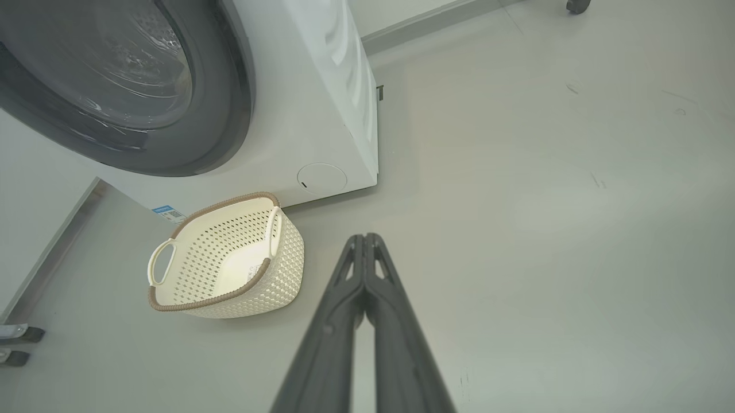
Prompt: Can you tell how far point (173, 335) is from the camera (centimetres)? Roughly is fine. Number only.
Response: 64

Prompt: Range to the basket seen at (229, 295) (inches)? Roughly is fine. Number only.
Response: 17

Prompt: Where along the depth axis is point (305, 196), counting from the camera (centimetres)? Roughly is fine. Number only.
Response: 66

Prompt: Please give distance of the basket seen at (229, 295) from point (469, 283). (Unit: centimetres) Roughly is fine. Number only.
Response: 38

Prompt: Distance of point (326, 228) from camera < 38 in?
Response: Yep.

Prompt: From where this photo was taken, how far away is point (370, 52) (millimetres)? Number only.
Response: 1028

